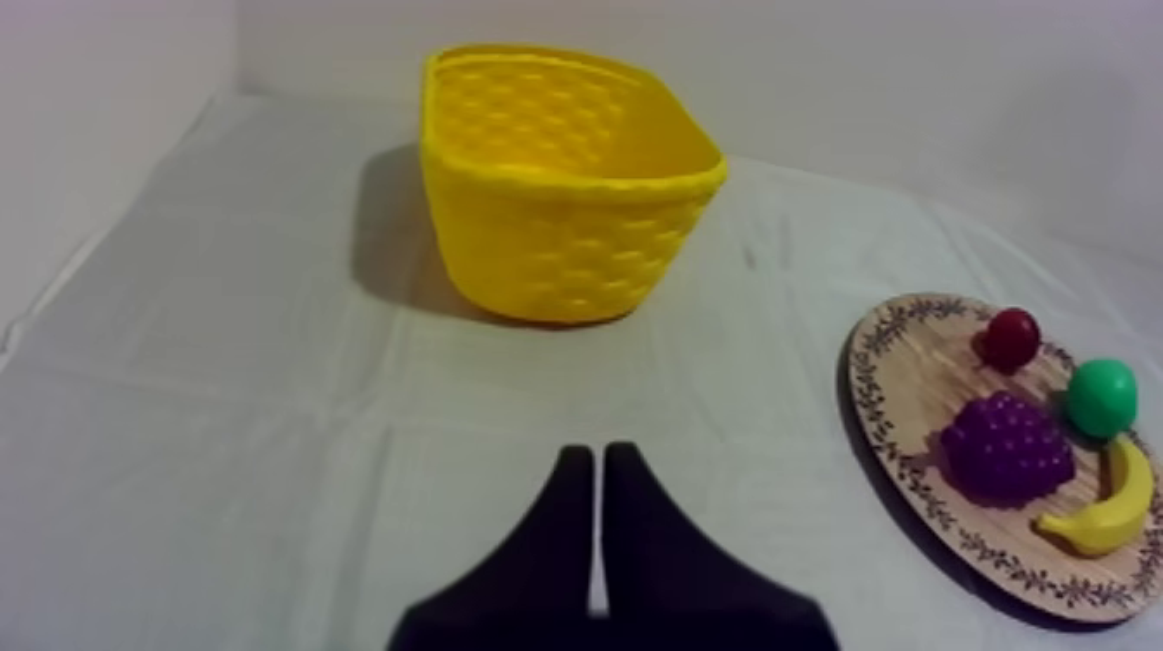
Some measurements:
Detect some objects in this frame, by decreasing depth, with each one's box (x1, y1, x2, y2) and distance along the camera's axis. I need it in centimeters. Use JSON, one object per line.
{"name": "red toy fruit", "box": [980, 308, 1042, 374], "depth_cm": 46.9}
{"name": "round wooden plate", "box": [848, 294, 1163, 622], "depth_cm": 46.5}
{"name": "green toy fruit", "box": [1066, 360, 1137, 440], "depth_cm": 41.1}
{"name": "purple toy grapes", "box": [940, 391, 1075, 502], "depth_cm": 35.2}
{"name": "yellow plastic basket", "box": [421, 45, 727, 324], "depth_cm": 34.8}
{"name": "yellow toy banana", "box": [1035, 435, 1154, 556], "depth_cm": 32.8}

